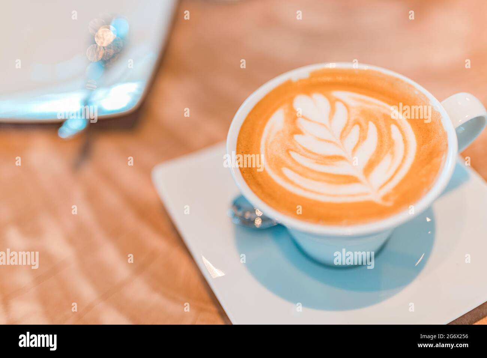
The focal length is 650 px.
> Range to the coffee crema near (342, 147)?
291 millimetres
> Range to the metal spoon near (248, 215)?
317 millimetres
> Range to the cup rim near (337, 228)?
261 millimetres
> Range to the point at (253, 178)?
282 millimetres
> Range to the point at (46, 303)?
315 millimetres
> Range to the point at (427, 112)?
294 millimetres
